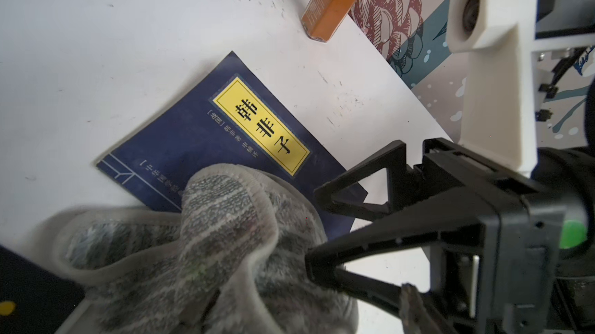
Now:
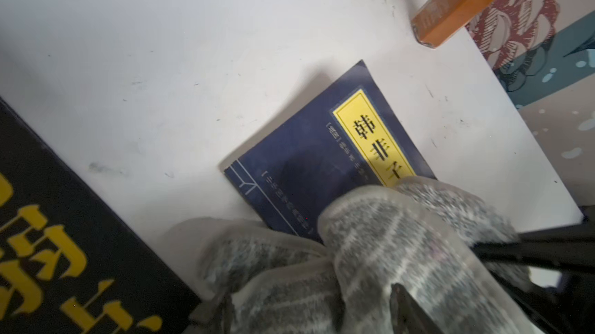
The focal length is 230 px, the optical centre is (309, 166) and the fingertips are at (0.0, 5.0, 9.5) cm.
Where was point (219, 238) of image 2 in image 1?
[75, 226]
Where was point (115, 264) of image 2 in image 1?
out of view
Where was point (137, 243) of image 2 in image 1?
out of view
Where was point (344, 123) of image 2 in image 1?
[225, 109]
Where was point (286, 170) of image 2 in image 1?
[168, 157]
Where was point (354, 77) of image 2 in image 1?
[228, 67]
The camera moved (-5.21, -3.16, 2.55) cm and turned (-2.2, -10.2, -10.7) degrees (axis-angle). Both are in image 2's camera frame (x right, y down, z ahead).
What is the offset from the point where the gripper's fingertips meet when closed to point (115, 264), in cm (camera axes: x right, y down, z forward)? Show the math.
In image 1: out of view, so can't triangulate
Estimated depth ≈ 9.8 cm
Right of the camera ≈ -8.3 cm
Down from the camera ≈ 3.9 cm
Offset = (right, down, depth) − fingertips = (-8.3, 3.9, 9.8) − (0.0, 5.0, 9.5) = (-8.3, -1.1, 0.3) cm
Would closing now pinch that exact spot? no
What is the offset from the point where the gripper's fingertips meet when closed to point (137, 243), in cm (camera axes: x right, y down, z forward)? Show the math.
In image 1: out of view, so can't triangulate
Estimated depth ≈ 10.5 cm
Right of the camera ≈ -7.8 cm
Down from the camera ≈ 3.3 cm
Offset = (right, down, depth) − fingertips = (-7.8, 3.3, 10.5) − (0.0, 5.0, 9.5) = (-7.8, -1.7, 1.0) cm
Would closing now pinch that exact spot? no
